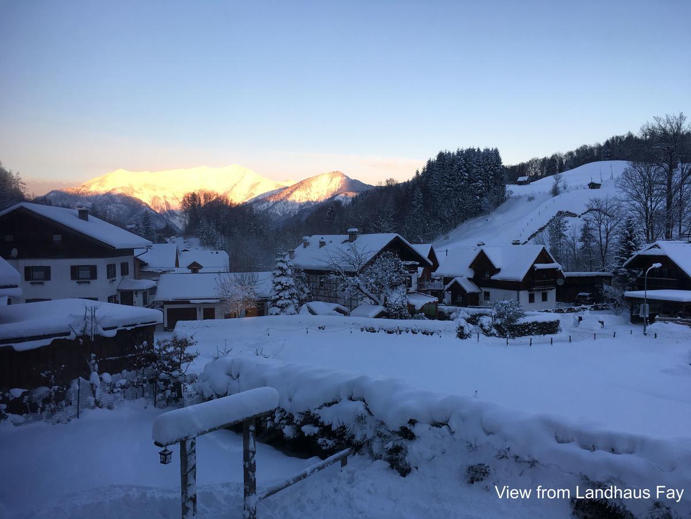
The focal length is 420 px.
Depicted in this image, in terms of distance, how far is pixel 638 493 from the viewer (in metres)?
4.06

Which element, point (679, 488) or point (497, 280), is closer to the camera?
point (679, 488)

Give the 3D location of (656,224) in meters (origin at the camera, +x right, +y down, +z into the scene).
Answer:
(30.16, -3.43, 40.25)

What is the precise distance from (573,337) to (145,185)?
2469 cm

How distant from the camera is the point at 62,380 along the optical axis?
936 centimetres

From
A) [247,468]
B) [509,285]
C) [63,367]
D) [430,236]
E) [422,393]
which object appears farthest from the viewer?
[430,236]

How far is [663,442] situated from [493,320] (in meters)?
22.1

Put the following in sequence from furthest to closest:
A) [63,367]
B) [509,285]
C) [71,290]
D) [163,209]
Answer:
[509,285] > [163,209] > [71,290] > [63,367]

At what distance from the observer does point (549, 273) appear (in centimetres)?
3700

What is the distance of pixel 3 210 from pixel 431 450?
793 centimetres

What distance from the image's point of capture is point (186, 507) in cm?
395

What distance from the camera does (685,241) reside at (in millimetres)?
31781

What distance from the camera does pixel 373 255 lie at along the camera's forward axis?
104 ft

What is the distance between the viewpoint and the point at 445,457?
17.0ft

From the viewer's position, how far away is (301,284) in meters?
34.2

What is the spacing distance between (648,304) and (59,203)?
35.8 metres

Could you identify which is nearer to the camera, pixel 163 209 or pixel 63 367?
pixel 63 367

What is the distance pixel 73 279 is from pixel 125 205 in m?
15.1

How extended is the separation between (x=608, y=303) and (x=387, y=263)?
2020cm

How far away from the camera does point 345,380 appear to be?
629cm

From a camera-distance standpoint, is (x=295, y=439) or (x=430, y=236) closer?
(x=295, y=439)

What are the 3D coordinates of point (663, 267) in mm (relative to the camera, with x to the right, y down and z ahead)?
(23407, 614, 30562)

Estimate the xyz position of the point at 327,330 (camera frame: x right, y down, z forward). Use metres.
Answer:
(-1.04, 4.19, 24.50)
